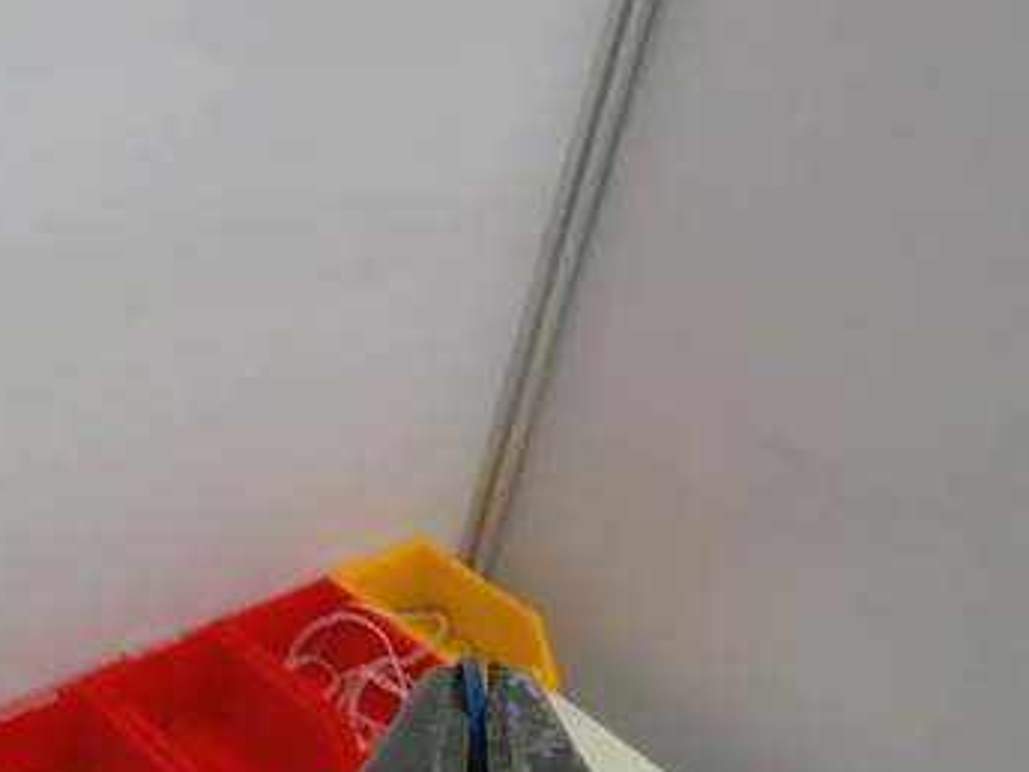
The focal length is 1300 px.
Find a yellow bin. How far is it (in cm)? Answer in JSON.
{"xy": [444, 602], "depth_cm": 113.7}
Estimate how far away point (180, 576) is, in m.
0.945
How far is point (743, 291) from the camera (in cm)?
98.5
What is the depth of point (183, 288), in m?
0.811
